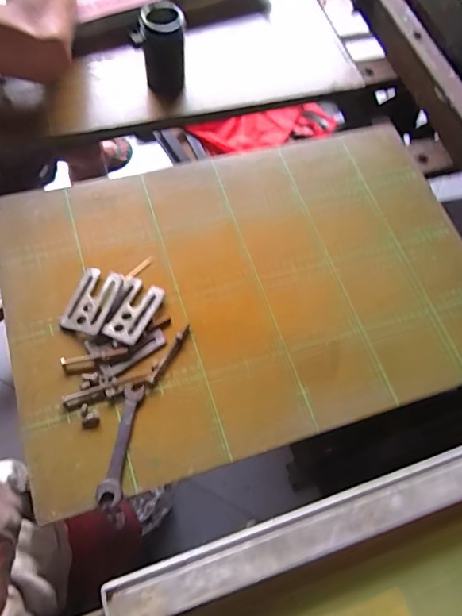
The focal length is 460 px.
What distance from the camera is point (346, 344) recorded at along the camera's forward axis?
569 millimetres

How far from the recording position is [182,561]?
426 millimetres

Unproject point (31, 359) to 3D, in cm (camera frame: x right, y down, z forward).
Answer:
(-22.2, 5.7, 51.5)

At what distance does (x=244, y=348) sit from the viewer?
54.9cm

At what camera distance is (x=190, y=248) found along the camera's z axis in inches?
23.22

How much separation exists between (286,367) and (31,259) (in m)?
0.34

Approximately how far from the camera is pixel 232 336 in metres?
0.55

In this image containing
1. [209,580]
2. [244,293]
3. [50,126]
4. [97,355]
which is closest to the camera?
[209,580]

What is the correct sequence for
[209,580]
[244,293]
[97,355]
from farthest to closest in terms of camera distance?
[244,293]
[97,355]
[209,580]

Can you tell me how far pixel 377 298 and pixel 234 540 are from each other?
337 millimetres

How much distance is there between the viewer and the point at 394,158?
67.2 centimetres

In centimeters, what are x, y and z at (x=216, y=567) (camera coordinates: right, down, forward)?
(-1.3, 23.6, 42.2)

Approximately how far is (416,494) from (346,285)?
0.859 feet

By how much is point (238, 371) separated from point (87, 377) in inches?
6.64

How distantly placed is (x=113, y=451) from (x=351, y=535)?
0.25 m

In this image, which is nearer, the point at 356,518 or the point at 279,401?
the point at 356,518

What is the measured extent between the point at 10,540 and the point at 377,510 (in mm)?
319

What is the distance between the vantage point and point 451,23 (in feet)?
2.62

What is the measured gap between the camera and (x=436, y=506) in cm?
44.2

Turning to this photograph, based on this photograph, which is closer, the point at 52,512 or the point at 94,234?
the point at 52,512

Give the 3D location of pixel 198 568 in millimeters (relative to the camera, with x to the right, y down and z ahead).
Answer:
(-30, 237, 421)

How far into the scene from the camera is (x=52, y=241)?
1.885 ft
